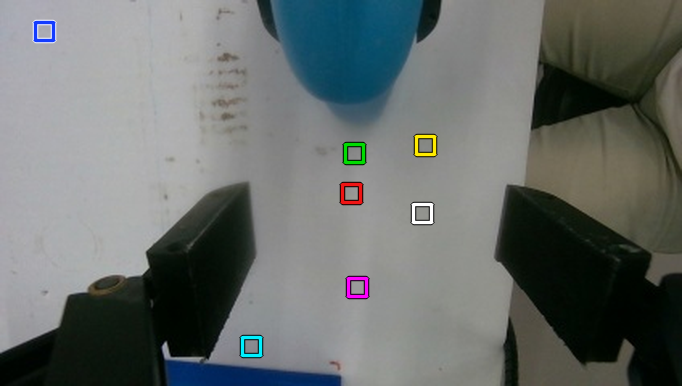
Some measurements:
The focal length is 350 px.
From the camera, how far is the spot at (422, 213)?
Roughly 28.5 cm.
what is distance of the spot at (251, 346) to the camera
Roughly 31.0 cm.
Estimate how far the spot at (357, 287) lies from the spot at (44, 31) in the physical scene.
Roughly 32.6 cm.
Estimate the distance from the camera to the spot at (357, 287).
Roughly 29.7 cm.
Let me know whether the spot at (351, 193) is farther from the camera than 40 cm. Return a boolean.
False
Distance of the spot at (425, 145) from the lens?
Roughly 27.6 cm.
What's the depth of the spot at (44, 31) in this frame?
Roughly 27.5 cm.
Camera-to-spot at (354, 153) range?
Roughly 28.0 cm.
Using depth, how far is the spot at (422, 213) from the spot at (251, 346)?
Roughly 19.1 cm.
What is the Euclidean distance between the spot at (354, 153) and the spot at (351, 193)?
Roughly 3.3 cm.
